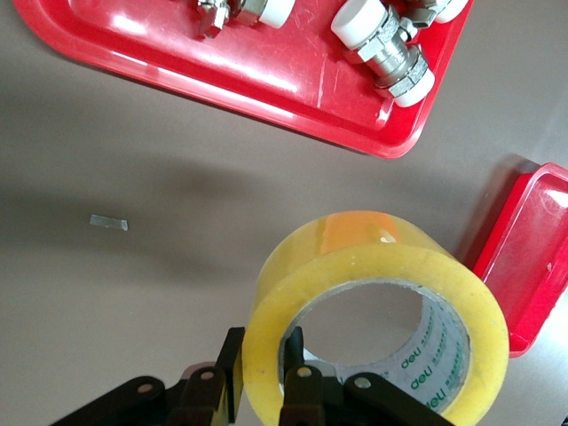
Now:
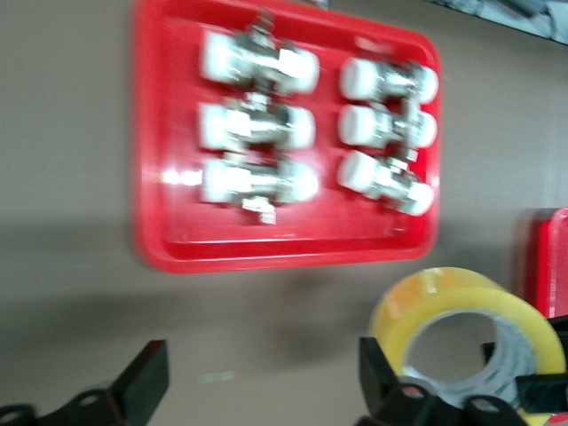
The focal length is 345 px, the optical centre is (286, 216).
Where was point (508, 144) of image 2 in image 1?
[529, 69]
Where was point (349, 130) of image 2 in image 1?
out of view
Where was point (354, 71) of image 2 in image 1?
out of view
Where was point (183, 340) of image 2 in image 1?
[64, 160]
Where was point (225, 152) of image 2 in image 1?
out of view
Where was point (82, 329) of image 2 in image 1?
out of view
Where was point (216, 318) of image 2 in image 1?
[117, 147]
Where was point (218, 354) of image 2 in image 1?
[111, 194]
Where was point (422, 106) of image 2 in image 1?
out of view
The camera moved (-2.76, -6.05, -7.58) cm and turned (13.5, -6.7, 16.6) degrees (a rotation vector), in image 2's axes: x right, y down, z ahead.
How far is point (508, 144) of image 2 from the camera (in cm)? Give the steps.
Match in image 1: (529, 69)
Lens distortion: small
With the camera's turn undone = (529, 69) rotated by (-13.5, 6.7, -16.6) degrees = (525, 83)
Disparity in y = 83 - 144 = -61 px
Pixels from centre = 83 - 216 = -133 px
Depth = (focal length * move down - pixels from centre * move ahead) / disparity = (345 * (-6.05) - (-133) * (-7.58)) / (-61) = (-2087.25 - 1008.14) / (-61) = -3095.39 / (-61) = 50.7 cm
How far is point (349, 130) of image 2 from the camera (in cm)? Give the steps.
Match in image 1: out of view, so can't triangulate
Estimated depth ~ 37.6 cm
